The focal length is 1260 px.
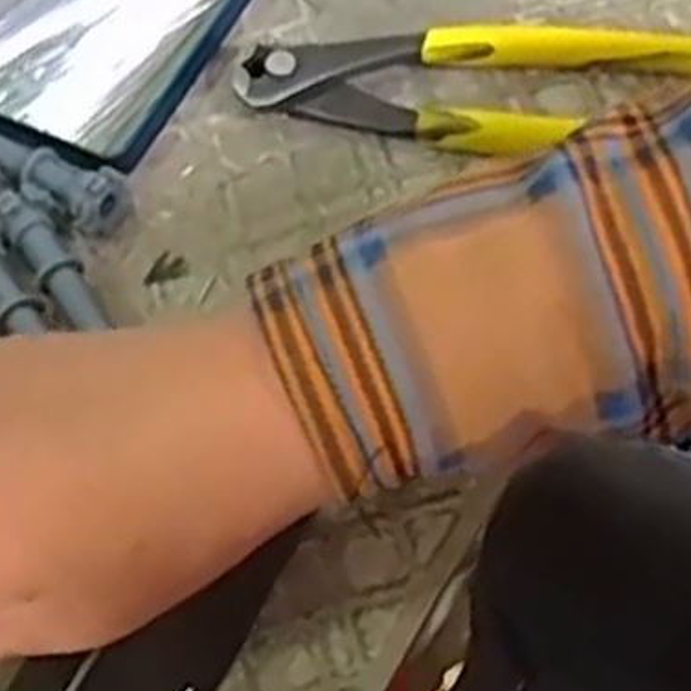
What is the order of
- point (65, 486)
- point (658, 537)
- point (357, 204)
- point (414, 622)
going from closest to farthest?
point (65, 486), point (414, 622), point (357, 204), point (658, 537)

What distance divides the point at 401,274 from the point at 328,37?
7.10 inches

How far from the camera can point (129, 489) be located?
0.269 meters

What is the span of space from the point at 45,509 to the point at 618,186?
14.2cm

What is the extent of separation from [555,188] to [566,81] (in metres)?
0.149

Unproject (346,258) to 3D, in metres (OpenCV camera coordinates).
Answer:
(0.000, -0.019, 0.278)

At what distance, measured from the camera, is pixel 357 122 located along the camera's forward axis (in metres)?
0.410

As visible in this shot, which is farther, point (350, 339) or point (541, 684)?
point (541, 684)

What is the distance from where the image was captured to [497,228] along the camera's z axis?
272 mm

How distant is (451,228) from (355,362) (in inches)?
1.49

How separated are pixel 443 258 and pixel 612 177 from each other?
4.2cm

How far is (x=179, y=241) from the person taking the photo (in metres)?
0.396

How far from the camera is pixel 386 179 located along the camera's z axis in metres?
0.402

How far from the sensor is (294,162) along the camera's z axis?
1.332 ft

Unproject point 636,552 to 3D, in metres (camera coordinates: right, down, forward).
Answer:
(0.128, 0.091, 0.554)

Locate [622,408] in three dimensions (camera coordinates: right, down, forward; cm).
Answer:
(6.1, 1.4, 27.9)

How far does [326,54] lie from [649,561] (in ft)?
0.898

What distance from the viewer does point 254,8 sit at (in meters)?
0.438

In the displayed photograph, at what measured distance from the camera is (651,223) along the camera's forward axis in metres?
0.272

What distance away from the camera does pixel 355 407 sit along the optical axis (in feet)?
0.870

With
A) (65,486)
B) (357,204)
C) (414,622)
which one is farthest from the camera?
(357,204)

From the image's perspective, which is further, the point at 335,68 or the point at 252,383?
the point at 335,68

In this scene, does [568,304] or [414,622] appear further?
[414,622]
